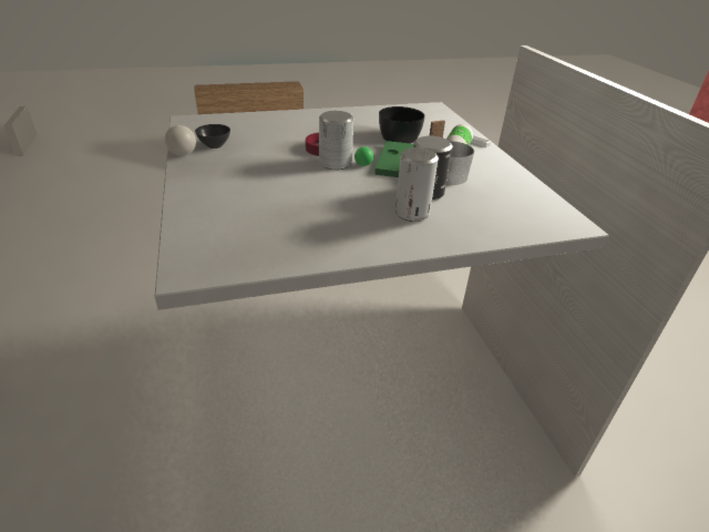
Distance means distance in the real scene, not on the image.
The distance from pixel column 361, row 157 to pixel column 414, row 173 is 25.0 centimeters.
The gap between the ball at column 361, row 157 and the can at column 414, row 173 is 17.6 centimeters.
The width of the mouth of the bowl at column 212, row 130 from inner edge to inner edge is 7.8 centimeters.
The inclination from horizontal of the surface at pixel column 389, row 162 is 0 deg.
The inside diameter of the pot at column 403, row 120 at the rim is 11.2 centimeters.
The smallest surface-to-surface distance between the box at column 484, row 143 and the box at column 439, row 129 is 5.8 centimeters.
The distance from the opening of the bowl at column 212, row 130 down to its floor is 3.1 centimeters.
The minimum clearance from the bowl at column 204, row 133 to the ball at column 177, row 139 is 0.9 centimeters.
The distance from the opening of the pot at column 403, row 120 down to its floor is 5.3 centimeters.
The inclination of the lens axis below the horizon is 36 deg.
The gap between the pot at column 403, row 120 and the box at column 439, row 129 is 1.7 centimeters.
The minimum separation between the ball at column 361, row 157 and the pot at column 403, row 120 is 12.2 centimeters.
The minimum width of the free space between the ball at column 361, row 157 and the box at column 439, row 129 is 20.6 centimeters.
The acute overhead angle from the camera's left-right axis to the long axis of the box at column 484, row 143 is 41 deg.
